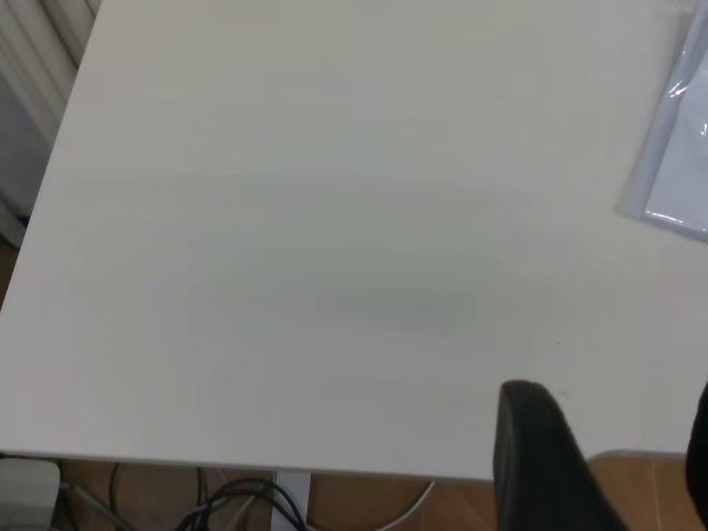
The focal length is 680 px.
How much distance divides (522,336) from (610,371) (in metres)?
0.064

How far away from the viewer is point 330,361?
1.626 ft

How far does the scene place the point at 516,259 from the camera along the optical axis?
526 mm

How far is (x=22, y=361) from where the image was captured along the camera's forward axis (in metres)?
0.505

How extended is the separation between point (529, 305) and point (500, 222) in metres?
0.074

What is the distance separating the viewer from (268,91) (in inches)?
23.87

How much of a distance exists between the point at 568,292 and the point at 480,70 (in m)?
0.223

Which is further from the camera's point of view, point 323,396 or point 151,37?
point 151,37

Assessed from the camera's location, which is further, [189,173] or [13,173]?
[13,173]

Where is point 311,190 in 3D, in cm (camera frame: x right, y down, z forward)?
(-4.2, -6.9, 56.0)

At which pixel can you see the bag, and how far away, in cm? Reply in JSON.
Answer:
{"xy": [674, 145], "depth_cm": 56.3}

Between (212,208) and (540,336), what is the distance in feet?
0.912

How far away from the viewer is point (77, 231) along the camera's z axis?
0.552m

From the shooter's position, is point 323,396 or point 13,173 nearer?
point 323,396

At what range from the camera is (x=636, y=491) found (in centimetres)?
134.3

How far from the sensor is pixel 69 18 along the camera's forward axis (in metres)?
1.010

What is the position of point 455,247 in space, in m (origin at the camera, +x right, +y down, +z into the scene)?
(0.074, -0.021, 0.532)

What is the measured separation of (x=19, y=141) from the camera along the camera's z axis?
1.188m
